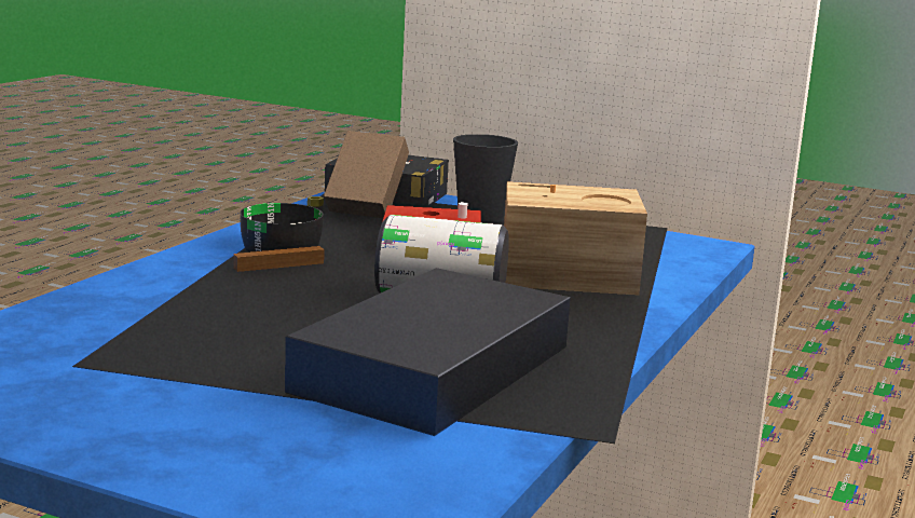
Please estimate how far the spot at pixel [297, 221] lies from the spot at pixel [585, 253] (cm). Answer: 31
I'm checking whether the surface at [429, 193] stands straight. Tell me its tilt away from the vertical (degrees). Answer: 0
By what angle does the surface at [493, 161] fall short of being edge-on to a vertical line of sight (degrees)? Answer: 7
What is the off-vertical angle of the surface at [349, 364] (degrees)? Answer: 0
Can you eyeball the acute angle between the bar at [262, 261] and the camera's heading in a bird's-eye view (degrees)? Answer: 61
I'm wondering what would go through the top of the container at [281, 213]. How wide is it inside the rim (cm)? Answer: 8
